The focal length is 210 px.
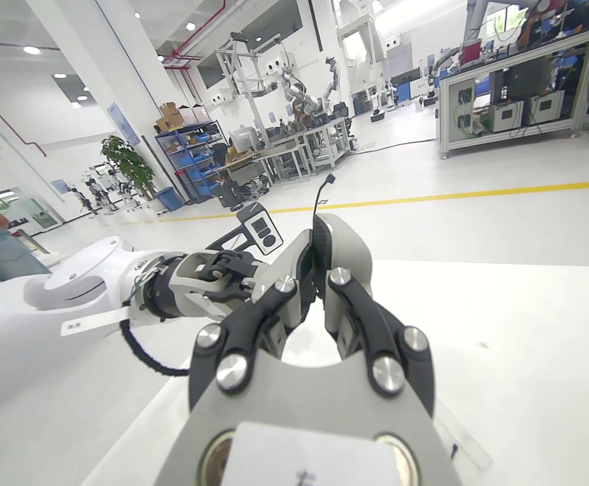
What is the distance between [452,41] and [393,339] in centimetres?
662.6

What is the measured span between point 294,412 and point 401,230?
1.83 meters

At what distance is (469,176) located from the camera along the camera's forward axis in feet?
6.90

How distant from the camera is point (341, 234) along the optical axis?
0.11 metres

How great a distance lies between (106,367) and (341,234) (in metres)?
2.26

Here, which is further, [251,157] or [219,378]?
[251,157]

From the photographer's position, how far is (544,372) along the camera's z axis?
256 mm

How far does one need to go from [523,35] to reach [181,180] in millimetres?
5797

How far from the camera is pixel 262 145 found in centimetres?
417.9

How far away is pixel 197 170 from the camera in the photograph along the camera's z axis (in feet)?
14.89

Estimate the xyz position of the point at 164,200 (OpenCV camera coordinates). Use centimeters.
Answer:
(-344.9, -62.6, 476.5)

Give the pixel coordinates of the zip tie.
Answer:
(317,198)

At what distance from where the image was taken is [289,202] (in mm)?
3119

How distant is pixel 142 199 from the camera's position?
17.782 ft

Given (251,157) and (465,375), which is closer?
(465,375)

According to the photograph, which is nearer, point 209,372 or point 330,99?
point 209,372

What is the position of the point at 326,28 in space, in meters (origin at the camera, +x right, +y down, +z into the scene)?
(0.349, -4.733, 4.873)

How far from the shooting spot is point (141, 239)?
3711 millimetres
